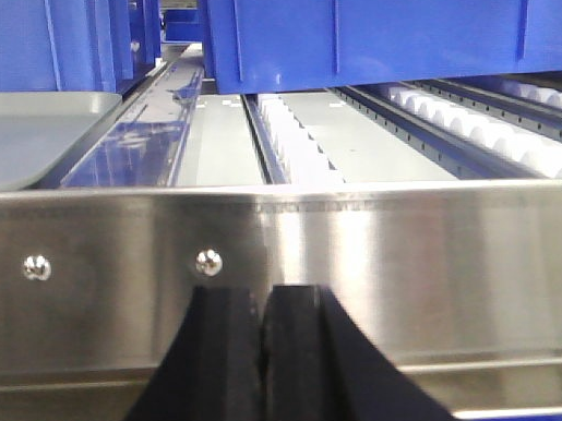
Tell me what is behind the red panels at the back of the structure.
The panels at the back are blue, not red.

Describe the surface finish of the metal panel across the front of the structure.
It has a shiny, brushed-looking silver finish with blurry reflections.

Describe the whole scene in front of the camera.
A metal-framed structure that looks like a conveyor or sorting table fills the view, with a shiny steel panel across its front. Rows of white rollers or wheels and flat pale strips run away from the camera towards blue panels at the back. Dark gripper fingers show at the bottom edge of the photo.

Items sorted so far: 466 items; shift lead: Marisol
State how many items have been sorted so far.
So far, 466 items have been sorted.

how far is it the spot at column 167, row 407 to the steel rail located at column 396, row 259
Somewhere around 13.4 cm.

